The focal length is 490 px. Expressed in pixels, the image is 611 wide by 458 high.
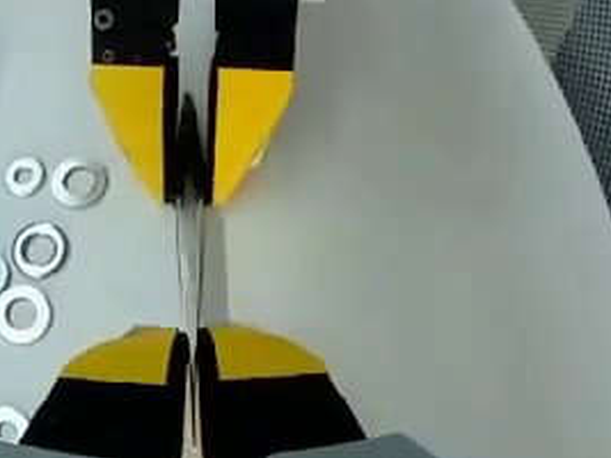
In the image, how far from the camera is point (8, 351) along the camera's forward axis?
12.5 cm

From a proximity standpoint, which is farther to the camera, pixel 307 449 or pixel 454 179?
pixel 454 179

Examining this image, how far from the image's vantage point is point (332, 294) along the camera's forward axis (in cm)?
14.9

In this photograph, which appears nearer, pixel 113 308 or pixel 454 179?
pixel 113 308

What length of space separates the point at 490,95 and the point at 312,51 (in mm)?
79

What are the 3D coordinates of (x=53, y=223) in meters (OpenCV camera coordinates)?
(-0.080, 0.001, 0.142)

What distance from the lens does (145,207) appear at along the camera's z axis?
0.492 ft

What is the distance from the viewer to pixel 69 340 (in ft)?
0.428

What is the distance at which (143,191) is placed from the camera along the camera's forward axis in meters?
0.152

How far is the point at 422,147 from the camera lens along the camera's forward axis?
174mm

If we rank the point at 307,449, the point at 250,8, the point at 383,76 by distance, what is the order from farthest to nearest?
the point at 383,76
the point at 250,8
the point at 307,449

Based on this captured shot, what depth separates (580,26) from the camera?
214 mm

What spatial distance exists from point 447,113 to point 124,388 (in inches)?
5.99

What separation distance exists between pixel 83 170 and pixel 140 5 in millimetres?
67

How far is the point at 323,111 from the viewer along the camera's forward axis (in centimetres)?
17.5

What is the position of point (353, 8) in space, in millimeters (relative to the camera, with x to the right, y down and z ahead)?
(24, -95, 198)

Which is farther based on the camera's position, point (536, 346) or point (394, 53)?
point (394, 53)

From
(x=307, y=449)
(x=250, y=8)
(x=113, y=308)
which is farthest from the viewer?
(x=113, y=308)

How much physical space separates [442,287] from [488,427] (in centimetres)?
5.0

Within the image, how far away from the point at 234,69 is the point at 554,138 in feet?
0.471

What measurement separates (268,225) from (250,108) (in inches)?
1.66

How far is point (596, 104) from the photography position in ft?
0.688

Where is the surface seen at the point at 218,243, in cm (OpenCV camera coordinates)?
(-2.7, 0.5, 15.0)
